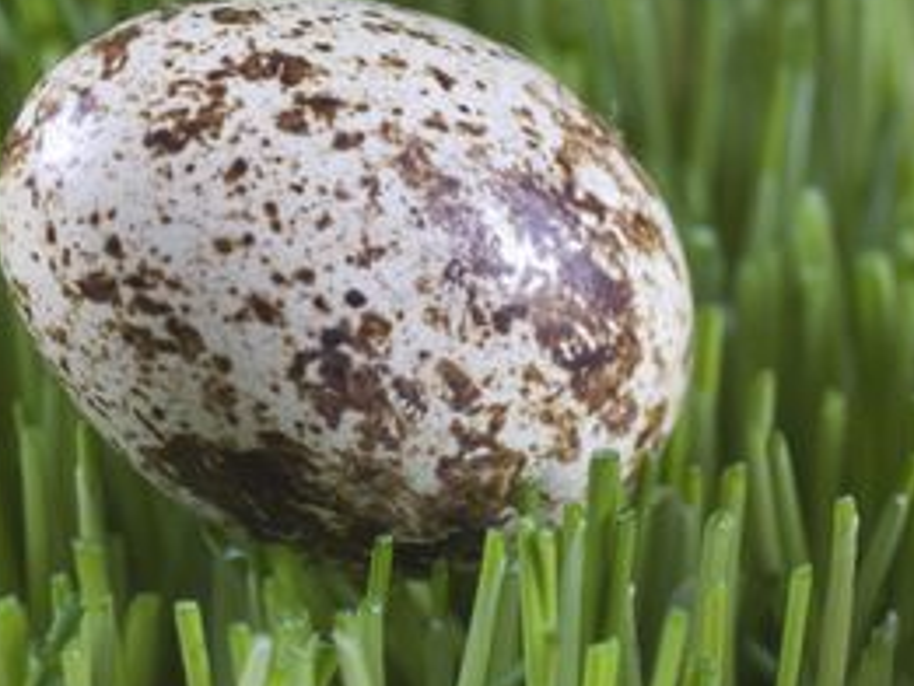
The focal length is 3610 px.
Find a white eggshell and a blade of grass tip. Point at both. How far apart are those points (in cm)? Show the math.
White eggshell: at (341, 267), depth: about 16.9 cm
Blade of grass tip: at (572, 614), depth: about 16.7 cm
Gap across the image: about 1.9 cm
Depth gap = 16.9 - 16.7 = 0.2 cm
Straight-line distance = sqrt(gap across the image^2 + depth gap^2) = sqrt(1.9^2 + 0.2^2) = 1.9 cm
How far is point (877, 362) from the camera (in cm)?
19.8
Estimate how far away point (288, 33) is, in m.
0.176
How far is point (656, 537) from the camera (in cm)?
18.3
